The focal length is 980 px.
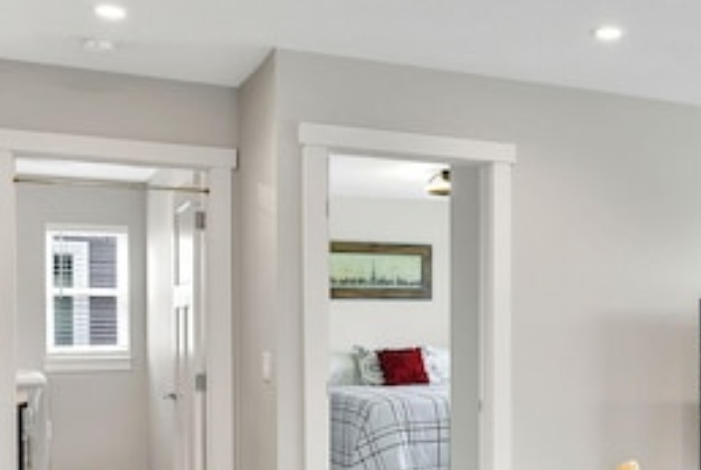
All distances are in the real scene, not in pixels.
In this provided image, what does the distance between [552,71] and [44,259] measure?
4.88m

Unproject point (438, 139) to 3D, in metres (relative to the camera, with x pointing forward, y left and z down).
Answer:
(4.47, -0.40, -0.42)

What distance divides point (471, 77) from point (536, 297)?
106 centimetres

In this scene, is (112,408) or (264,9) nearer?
(264,9)

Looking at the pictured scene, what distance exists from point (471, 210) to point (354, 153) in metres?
0.92

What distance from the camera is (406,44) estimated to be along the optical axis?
417cm

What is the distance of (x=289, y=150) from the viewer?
427 centimetres

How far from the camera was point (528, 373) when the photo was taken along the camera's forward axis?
4.54 m

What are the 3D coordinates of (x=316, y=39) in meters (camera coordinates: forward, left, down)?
(4.15, 0.11, -0.77)

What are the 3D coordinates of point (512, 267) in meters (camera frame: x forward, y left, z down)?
(4.55, -0.75, 0.15)

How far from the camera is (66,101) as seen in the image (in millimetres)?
4702

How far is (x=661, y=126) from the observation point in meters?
4.91

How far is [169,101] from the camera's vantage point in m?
4.85

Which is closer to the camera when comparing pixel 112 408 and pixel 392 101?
pixel 392 101

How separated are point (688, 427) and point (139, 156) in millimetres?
2952

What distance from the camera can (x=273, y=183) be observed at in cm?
428

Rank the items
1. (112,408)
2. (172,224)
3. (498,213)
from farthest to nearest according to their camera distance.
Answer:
(112,408) → (172,224) → (498,213)

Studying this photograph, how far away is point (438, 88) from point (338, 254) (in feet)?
14.1

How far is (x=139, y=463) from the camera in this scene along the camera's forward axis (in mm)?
7999

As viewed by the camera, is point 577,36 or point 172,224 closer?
point 577,36

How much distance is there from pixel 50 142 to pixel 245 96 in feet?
2.82

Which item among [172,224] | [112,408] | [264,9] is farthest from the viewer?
[112,408]

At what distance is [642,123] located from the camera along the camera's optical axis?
16.0ft
